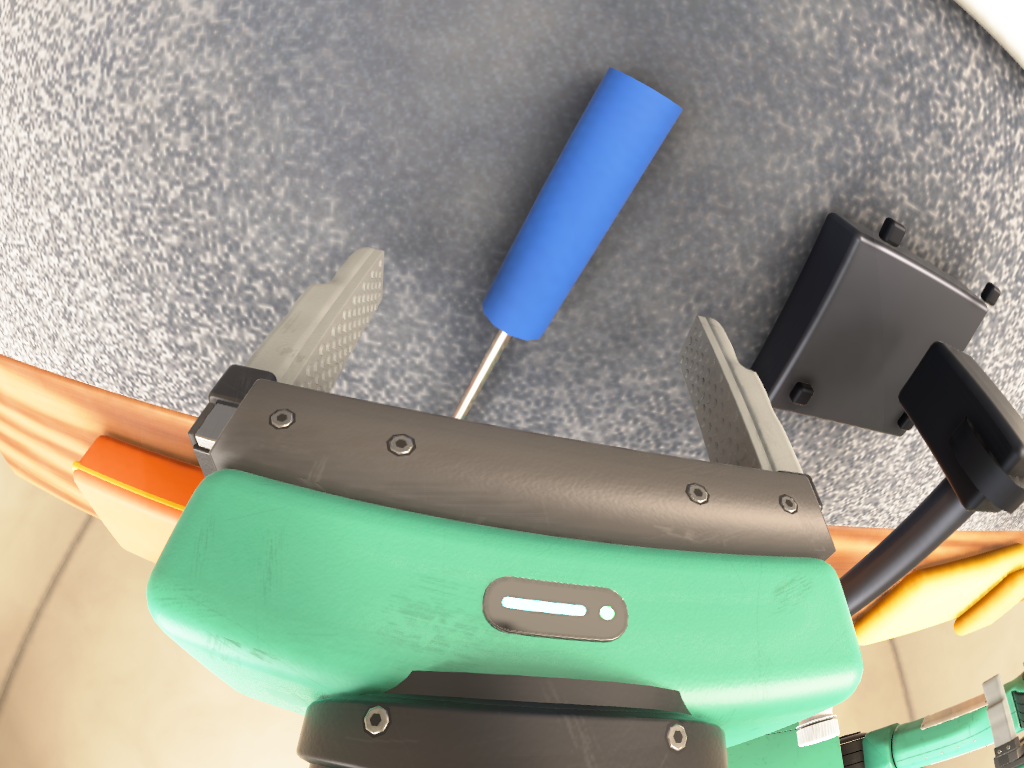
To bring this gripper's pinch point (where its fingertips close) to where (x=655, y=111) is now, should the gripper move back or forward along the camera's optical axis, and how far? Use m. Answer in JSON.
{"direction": "back", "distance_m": 0.047}

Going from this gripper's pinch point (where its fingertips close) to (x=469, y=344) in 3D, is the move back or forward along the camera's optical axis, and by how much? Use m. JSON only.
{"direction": "forward", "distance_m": 0.040}

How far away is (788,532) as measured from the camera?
72 millimetres

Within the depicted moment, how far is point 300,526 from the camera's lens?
5.7cm

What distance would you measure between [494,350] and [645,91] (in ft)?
0.359

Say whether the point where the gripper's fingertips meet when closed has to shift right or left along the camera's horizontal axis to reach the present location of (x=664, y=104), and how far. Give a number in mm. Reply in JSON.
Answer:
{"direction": "right", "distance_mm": 34}

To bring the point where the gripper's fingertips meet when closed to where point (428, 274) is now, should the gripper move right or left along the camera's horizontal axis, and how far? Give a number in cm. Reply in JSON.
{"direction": "left", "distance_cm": 4.3}

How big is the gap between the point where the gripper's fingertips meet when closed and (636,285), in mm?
44

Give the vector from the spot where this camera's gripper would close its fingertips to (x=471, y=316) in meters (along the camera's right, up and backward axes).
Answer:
(-0.026, 0.000, -0.031)

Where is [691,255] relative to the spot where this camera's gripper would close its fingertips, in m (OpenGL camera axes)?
(0.059, 0.021, -0.006)

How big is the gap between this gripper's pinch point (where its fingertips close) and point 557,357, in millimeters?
45

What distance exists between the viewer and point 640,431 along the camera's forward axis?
228 mm

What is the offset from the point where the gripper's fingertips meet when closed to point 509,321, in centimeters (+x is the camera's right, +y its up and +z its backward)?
(-1.0, -0.6, -0.2)

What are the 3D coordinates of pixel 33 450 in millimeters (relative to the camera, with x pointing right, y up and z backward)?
(-512, -71, -318)

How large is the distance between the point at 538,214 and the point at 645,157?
0.127 ft

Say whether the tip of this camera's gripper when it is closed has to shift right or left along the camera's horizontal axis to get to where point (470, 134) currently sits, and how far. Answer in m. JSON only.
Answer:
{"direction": "left", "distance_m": 0.024}

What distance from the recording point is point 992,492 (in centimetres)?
8.7

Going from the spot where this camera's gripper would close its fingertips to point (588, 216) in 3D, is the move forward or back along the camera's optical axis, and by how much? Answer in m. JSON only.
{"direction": "back", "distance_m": 0.024}

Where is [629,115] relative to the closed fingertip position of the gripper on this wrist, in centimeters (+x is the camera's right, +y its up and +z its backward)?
(2.4, 4.8, 4.5)

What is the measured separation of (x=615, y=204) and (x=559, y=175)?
1.9 cm
